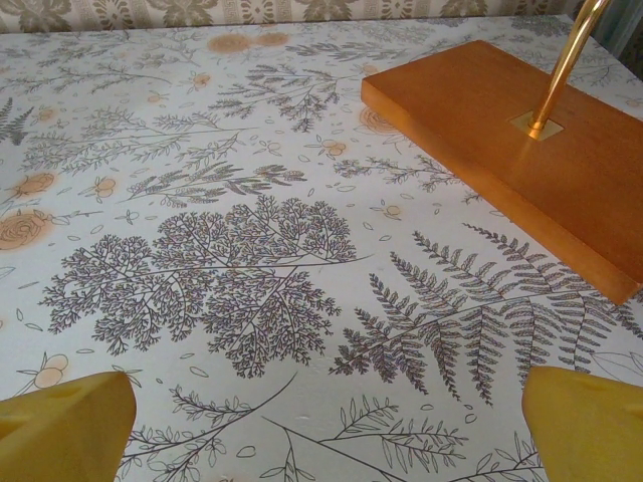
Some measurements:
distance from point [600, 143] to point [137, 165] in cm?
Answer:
28.9
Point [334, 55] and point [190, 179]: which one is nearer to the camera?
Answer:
point [190, 179]
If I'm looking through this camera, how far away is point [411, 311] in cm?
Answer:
18.3
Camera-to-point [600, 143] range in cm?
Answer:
23.5
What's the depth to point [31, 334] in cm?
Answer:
17.7
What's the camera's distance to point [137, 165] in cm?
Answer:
25.2
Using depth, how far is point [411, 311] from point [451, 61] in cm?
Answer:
21.3
